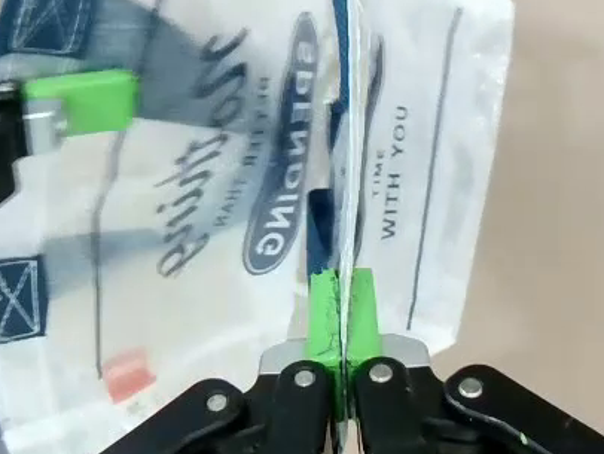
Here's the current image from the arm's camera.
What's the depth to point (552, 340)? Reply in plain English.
In camera coordinates, point (552, 340) has a depth of 0.334 m.
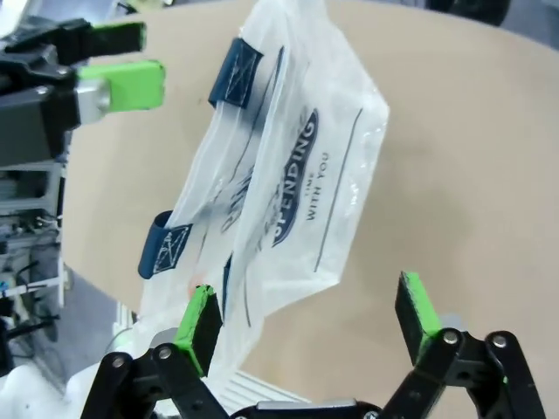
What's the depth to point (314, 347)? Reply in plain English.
In camera coordinates, point (314, 347) has a depth of 0.416 m.
